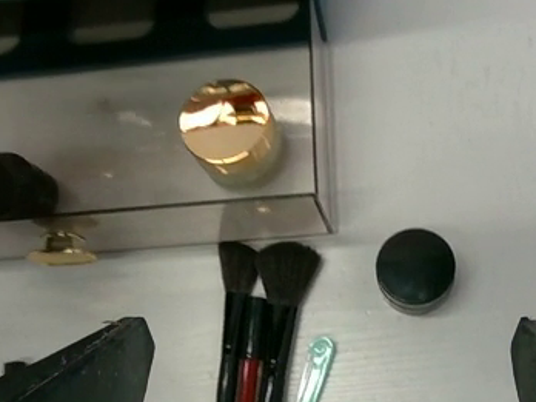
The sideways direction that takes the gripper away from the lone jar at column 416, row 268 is left.
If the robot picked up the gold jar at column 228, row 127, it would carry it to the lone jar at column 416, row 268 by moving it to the right in the frame.
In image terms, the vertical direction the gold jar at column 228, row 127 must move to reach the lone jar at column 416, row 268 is down.
